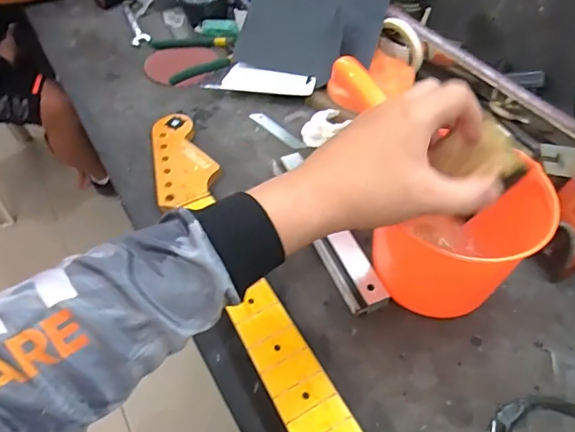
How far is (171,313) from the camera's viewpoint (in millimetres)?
272

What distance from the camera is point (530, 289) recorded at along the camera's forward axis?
457 millimetres

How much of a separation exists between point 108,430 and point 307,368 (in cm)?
89.5

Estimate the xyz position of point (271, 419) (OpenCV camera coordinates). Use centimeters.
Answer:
(-1.4, 17.7, 38.5)

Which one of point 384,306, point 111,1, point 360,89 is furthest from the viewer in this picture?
point 111,1

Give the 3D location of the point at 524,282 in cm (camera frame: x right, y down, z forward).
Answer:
(25.2, 7.1, 46.4)

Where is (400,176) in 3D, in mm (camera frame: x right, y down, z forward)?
(78, -27, 302)

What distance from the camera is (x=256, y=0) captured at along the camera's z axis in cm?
72.1

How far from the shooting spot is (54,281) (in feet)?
0.850

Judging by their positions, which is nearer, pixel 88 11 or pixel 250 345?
pixel 250 345

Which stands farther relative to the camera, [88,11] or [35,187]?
[35,187]

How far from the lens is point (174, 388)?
1130 millimetres

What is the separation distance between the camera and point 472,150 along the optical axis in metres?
0.363

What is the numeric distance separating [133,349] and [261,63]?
1.814 feet

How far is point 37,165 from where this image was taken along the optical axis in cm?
165.6

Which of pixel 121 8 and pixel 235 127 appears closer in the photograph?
pixel 235 127

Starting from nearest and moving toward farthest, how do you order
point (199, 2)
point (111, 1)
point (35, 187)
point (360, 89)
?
point (360, 89) → point (199, 2) → point (111, 1) → point (35, 187)

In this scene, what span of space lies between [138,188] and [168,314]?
340 millimetres

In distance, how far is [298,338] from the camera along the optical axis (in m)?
0.402

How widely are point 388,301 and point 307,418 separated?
0.147 meters

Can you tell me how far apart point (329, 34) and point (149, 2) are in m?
0.413

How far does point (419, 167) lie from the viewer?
309mm

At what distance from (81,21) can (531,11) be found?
786 millimetres
